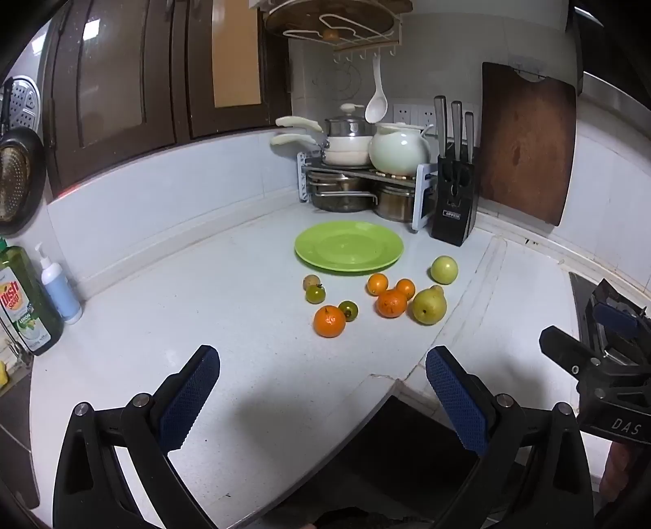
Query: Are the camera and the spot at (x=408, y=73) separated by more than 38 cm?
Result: yes
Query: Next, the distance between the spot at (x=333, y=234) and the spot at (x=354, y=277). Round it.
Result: 17 cm
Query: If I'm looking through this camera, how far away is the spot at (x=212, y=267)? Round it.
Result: 48 cm
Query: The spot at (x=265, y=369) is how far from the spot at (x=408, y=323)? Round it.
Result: 20 cm
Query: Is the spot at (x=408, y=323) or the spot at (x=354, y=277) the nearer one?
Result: the spot at (x=408, y=323)
